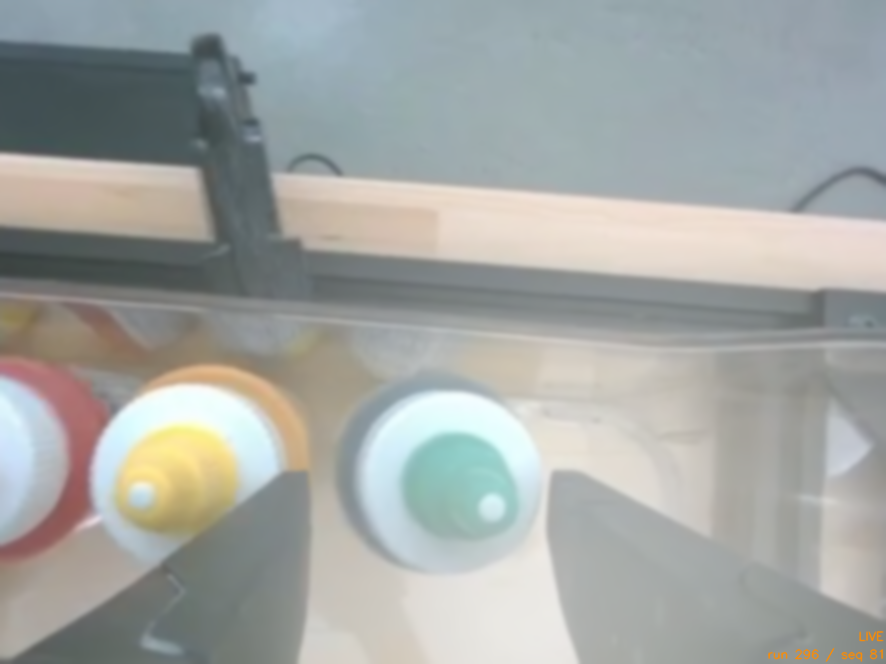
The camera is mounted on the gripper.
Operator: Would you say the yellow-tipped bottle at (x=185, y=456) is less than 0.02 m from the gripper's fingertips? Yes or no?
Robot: no
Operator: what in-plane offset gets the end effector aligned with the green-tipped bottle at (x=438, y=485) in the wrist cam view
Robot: 0.002 m to the left, 0.009 m up
